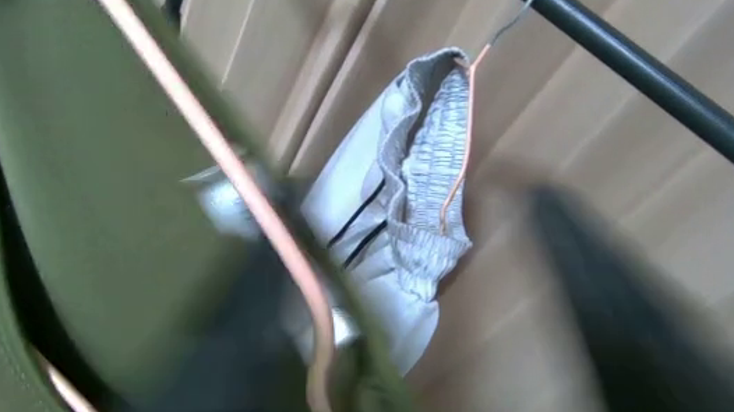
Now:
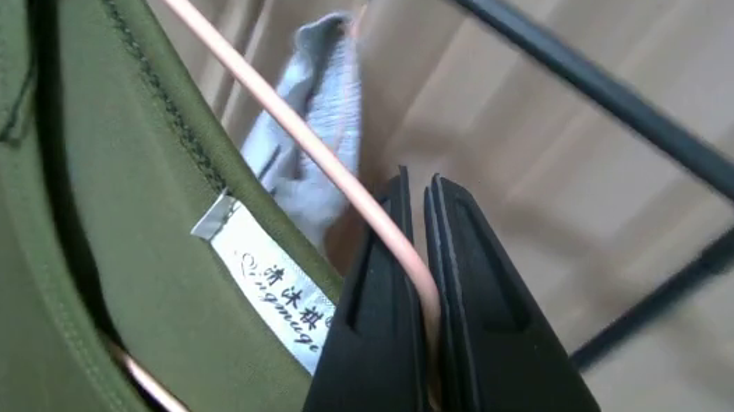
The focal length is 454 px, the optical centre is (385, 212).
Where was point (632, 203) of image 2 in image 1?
out of view
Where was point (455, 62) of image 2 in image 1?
[563, 92]
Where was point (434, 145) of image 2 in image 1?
[530, 176]
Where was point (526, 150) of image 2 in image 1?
[634, 188]
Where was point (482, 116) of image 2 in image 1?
[586, 150]
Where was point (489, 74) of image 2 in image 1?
[599, 107]
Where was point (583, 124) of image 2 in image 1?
[704, 166]
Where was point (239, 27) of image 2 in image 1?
[336, 46]
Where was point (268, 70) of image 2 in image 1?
[361, 90]
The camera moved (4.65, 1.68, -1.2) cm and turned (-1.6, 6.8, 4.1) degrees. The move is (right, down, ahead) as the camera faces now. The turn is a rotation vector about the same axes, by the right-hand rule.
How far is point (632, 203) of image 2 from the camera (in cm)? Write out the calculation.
Same point in image 1: out of view, so can't triangulate
Depth by eye ≈ 55.3 cm
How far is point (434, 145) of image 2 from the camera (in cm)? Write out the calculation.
Same point in image 1: (530, 176)
Lens distortion: small
With the camera's turn undone = (530, 176) rotated by (1.6, -6.8, -4.1) degrees = (470, 156)
Parallax in x = 470 − 434 = 36 px
Pixels from centre = 470 − 385 = 85 px
Depth = (focal length × move right − pixels from centre × move ahead) / parallax = (454 × 4.65 − 85 × (-1.2)) / 36 = (2111.1 − (-102)) / 36 = 2213.1 / 36 = 61.5 cm
